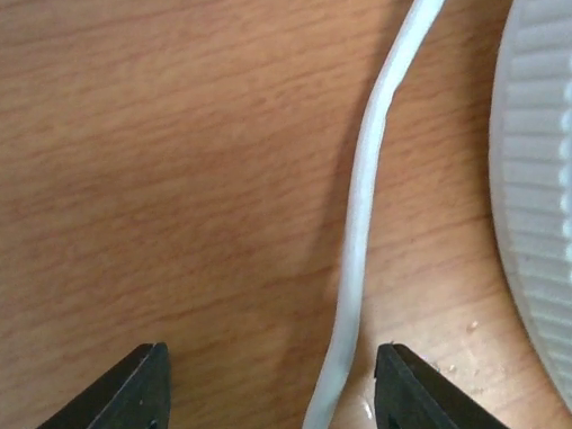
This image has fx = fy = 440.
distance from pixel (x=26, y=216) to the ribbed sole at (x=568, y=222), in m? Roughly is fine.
It's about 0.11 m.
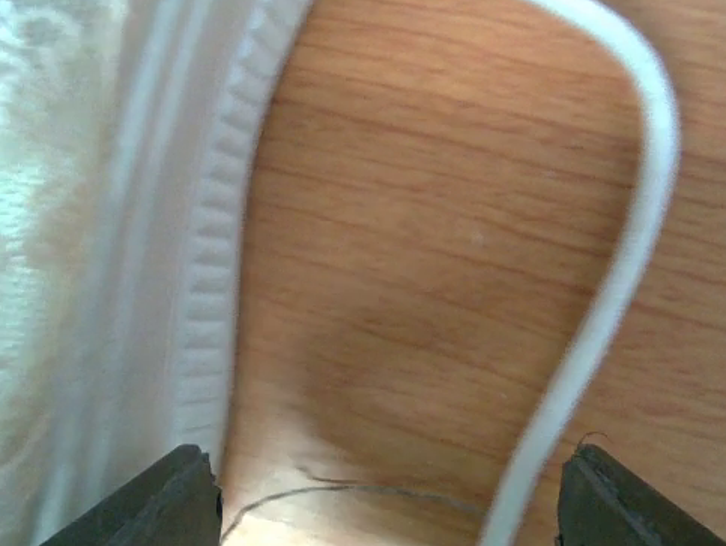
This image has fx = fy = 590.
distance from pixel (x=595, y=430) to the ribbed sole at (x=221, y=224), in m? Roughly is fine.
It's about 0.08 m.
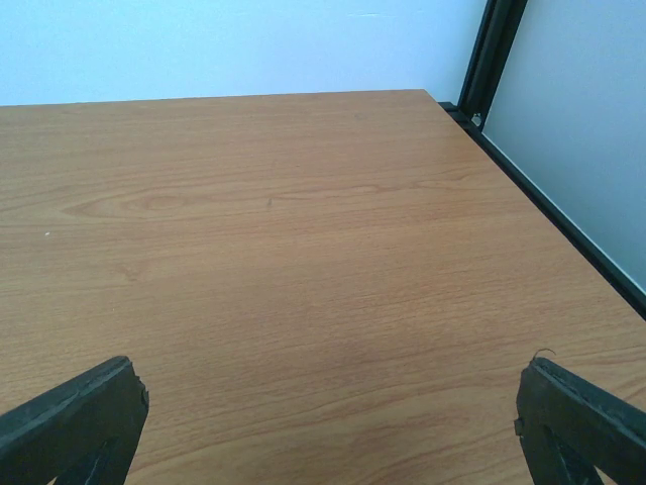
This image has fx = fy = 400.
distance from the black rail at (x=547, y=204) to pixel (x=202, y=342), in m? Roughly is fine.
It's about 0.36 m.
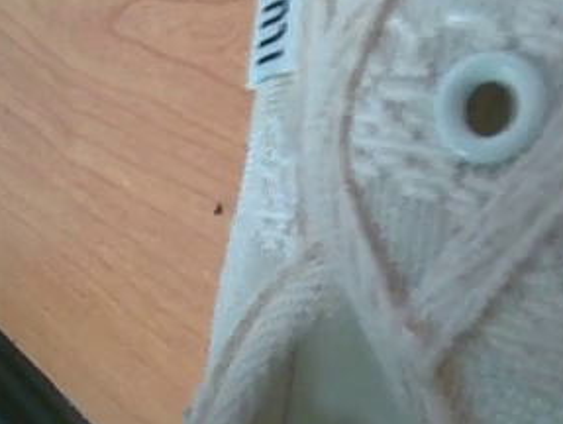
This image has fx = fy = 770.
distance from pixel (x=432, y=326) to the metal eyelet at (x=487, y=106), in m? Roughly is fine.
It's about 0.02 m.
